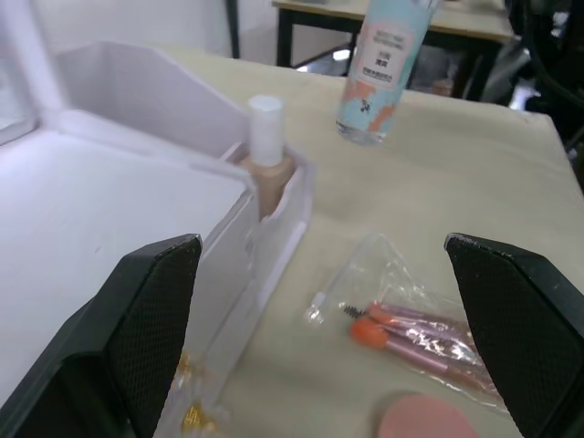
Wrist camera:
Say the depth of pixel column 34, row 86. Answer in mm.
180

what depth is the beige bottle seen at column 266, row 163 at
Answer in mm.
259

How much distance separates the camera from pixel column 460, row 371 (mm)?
217

